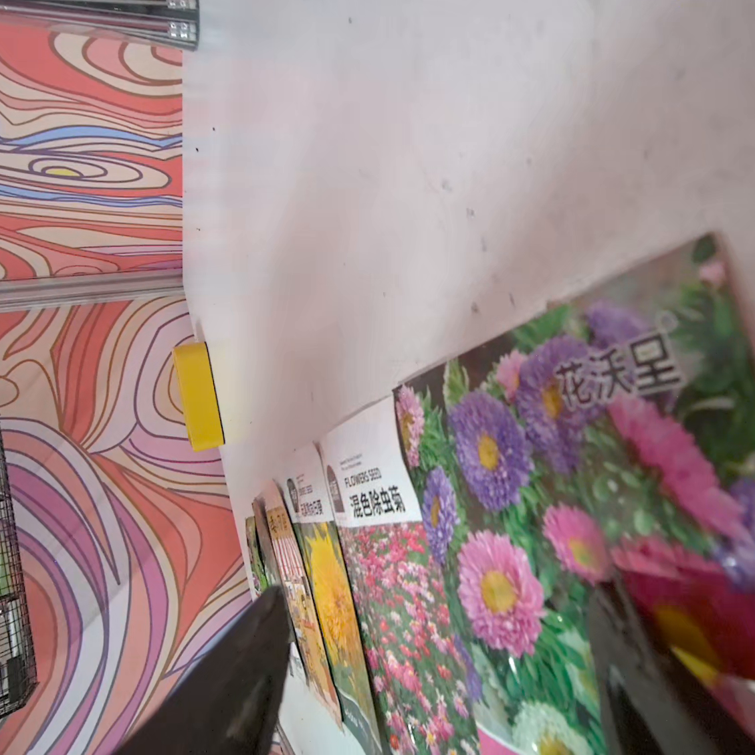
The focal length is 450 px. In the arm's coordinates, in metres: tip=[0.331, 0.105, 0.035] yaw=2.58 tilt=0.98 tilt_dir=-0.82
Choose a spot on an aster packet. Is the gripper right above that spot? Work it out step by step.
Aster packet: pixel (588, 481)
Spot straight below the gripper: (544, 555)
Error right in the picture ≈ 0.011 m
Error up in the picture ≈ 0.024 m
Picture right, in the arm's axes = (cos(yaw), sin(yaw)) = (cos(2.58), sin(2.58)) = (-0.846, 0.533)
Picture up, in the arm's axes = (-sin(yaw), cos(yaw)) = (-0.533, -0.846)
Move = error right × picture right + error up × picture up = 0.011 × (-0.846, 0.533) + 0.024 × (-0.533, -0.846) = (-0.022, -0.014) m
Target = tip + move = (0.331, 0.105) + (-0.022, -0.014) = (0.309, 0.091) m
Length of the move = √((-0.022)² + (-0.014)²) = 0.026 m
Lined up (within 0.02 m)? 0.026 ≥ 0.02, so no
